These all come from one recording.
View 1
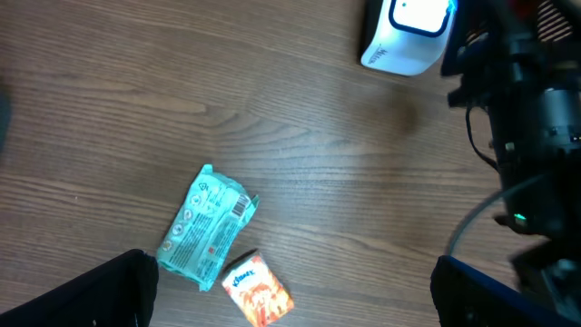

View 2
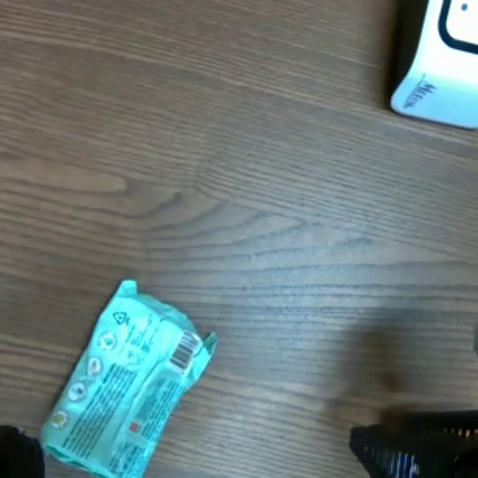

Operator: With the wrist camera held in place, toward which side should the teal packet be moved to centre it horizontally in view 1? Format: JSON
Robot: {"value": "right"}
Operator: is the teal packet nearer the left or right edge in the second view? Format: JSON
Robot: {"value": "left"}
